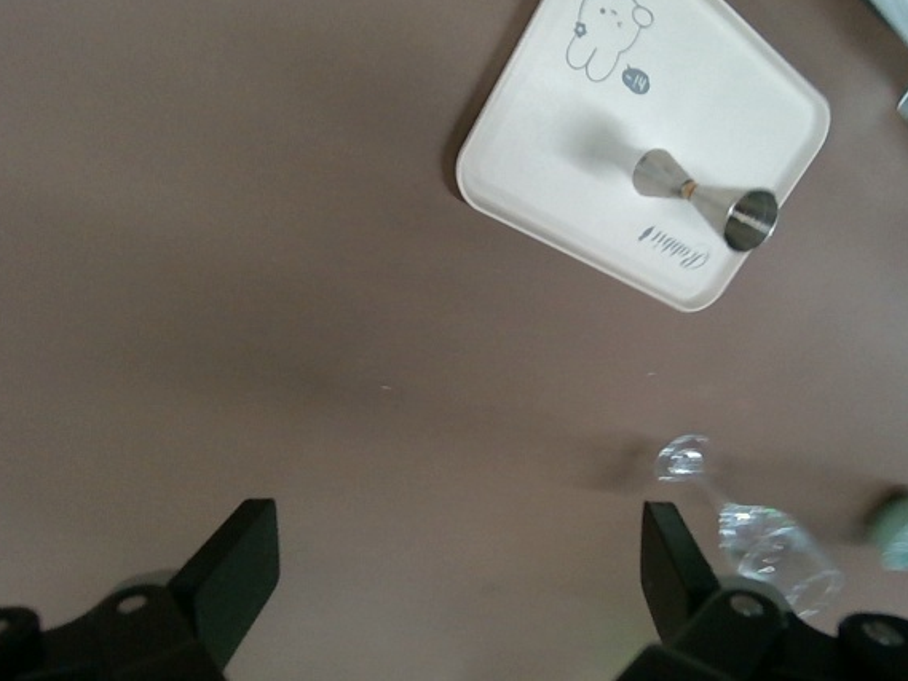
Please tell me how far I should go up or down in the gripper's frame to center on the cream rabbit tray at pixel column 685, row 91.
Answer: 20.3 centimetres up
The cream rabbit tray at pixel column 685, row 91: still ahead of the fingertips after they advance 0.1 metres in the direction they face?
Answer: yep
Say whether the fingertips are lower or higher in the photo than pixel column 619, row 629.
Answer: higher
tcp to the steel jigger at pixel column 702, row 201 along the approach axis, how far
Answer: roughly 29.6 centimetres
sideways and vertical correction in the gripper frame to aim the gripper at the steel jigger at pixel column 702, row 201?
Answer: 15.9 centimetres to the right, 11.2 centimetres up
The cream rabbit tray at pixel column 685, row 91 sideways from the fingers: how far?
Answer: 15.9 centimetres to the right
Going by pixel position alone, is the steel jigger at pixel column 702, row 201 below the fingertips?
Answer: nope
